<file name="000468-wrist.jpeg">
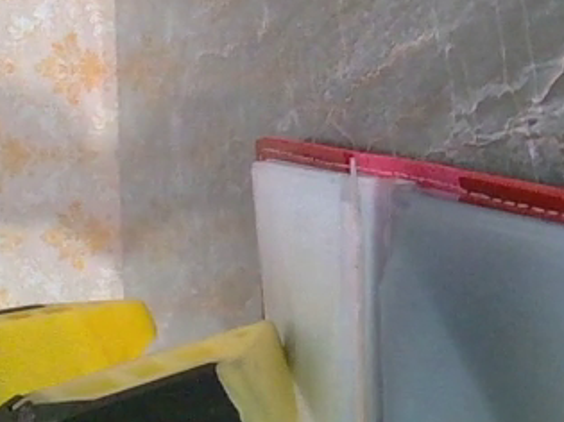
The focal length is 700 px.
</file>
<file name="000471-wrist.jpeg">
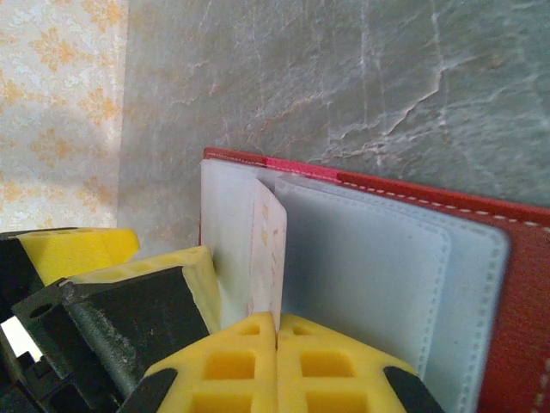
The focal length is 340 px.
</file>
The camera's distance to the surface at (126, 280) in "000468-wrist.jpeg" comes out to 594mm.
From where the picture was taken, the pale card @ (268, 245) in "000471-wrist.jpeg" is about 101mm away.
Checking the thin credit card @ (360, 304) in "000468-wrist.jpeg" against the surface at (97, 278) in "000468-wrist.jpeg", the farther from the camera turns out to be the surface at (97, 278) in "000468-wrist.jpeg".
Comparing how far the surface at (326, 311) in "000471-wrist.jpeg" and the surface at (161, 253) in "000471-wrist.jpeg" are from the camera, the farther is the surface at (161, 253) in "000471-wrist.jpeg".
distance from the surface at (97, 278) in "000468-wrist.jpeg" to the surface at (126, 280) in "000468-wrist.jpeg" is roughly 60mm
